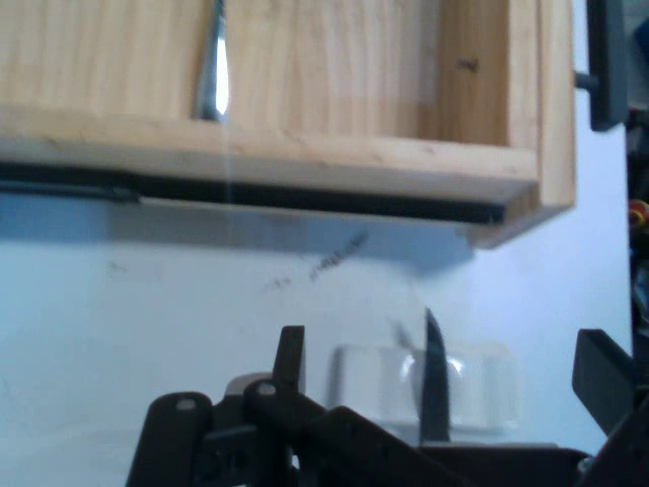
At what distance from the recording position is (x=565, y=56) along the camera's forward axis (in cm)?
28.9

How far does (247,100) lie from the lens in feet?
1.20

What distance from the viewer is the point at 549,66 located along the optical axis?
287 millimetres

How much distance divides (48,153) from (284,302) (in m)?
0.15

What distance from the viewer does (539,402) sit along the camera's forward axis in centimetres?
35.5

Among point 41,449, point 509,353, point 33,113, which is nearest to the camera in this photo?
point 33,113

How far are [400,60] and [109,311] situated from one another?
9.03 inches

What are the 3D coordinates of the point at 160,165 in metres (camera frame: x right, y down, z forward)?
(-0.073, -0.034, 0.274)

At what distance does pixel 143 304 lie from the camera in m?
0.35

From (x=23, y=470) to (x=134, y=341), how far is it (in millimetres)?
84

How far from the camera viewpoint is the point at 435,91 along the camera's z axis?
0.38 metres

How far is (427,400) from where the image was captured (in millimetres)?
334

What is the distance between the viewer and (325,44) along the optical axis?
0.38 m

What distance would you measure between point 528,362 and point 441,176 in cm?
15.0

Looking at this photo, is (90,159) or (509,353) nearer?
(90,159)

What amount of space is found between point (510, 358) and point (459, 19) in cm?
20.0

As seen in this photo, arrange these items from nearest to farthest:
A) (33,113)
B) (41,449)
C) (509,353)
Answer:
(33,113) < (41,449) < (509,353)

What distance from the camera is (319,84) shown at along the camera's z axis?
0.37m

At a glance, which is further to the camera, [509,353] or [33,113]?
[509,353]

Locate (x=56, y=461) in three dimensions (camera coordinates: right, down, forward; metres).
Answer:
(-0.141, 0.115, 0.324)

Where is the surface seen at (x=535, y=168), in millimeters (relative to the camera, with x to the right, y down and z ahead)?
(93, -33, 273)

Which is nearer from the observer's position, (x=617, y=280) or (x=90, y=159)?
(x=90, y=159)

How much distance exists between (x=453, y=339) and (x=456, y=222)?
80 mm
